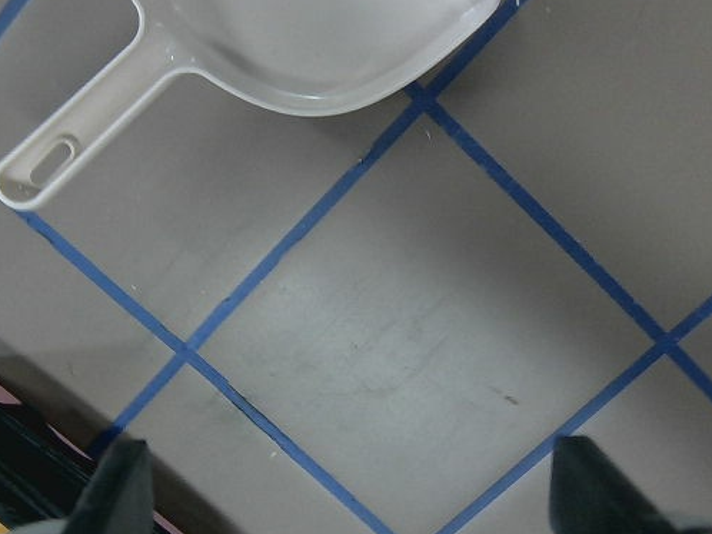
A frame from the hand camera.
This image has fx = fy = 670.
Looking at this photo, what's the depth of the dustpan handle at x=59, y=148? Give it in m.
about 0.380 meters
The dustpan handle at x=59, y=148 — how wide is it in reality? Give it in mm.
about 29 millimeters
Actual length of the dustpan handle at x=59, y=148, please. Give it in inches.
about 5.2 inches
